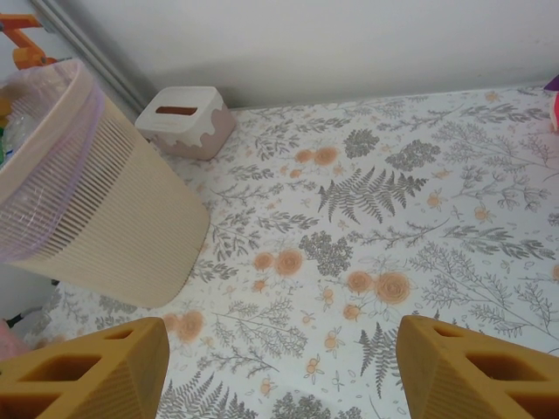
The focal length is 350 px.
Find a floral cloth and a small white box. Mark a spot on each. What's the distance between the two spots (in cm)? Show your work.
Floral cloth: pixel (363, 214), depth ≈ 48.3 cm
Small white box: pixel (187, 121), depth ≈ 65.5 cm
Gap in the image plane ≈ 34.2 cm
Depth gap = 65.5 - 48.3 = 17.2 cm
Distance = sqrt(gap in the image plane^2 + depth gap^2) = sqrt(34.2^2 + 17.2^2) = 38.3 cm
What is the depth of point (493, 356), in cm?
7.1
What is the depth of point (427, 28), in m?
0.52
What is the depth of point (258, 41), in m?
0.65
